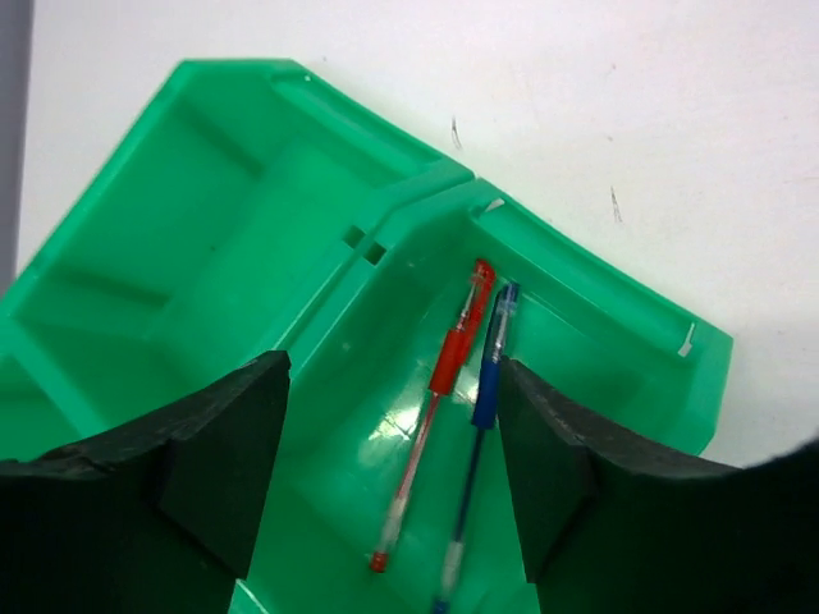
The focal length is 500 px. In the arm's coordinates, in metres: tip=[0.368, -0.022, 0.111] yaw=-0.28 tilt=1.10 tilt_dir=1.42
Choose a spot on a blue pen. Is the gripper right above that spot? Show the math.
Blue pen: pixel (484, 412)
Spot straight below the gripper: (443, 384)
Offset right in the picture: about 0.017 m
Offset up in the picture: about -0.013 m
Picture right, in the arm's axes = (cos(yaw), sin(yaw)) = (cos(-0.28), sin(-0.28)) = (0.961, -0.276)
Picture up, in the arm's axes = (-sin(yaw), cos(yaw)) = (0.276, 0.961)
Move = offset right * picture right + offset up * picture up = 0.017 * (0.961, -0.276) + (-0.013) * (0.276, 0.961) = (0.013, -0.017) m
Target = tip + move = (0.368, -0.022) + (0.013, -0.017) = (0.381, -0.039) m
Length of the move = sqrt(0.013^2 + (-0.017)^2) = 0.021 m
Lined up (within 0.02 m)? 0.021 >= 0.02, so no
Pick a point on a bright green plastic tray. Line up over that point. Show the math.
Bright green plastic tray: pixel (262, 216)
Spot straight below the gripper: (443, 384)
Offset right in the picture: about -0.102 m
Offset up in the picture: about 0.093 m
Picture right, in the arm's axes = (cos(yaw), sin(yaw)) = (cos(-0.28), sin(-0.28)) = (0.961, -0.276)
Picture up, in the arm's axes = (-sin(yaw), cos(yaw)) = (0.276, 0.961)
Move = offset right * picture right + offset up * picture up = -0.102 * (0.961, -0.276) + 0.093 * (0.276, 0.961) = (-0.072, 0.118) m
Target = tip + move = (0.368, -0.022) + (-0.072, 0.118) = (0.296, 0.096) m
Length of the move = sqrt((-0.072)^2 + 0.118^2) = 0.138 m
Lined up before moving (within 0.02 m)? 0.138 >= 0.02, so no
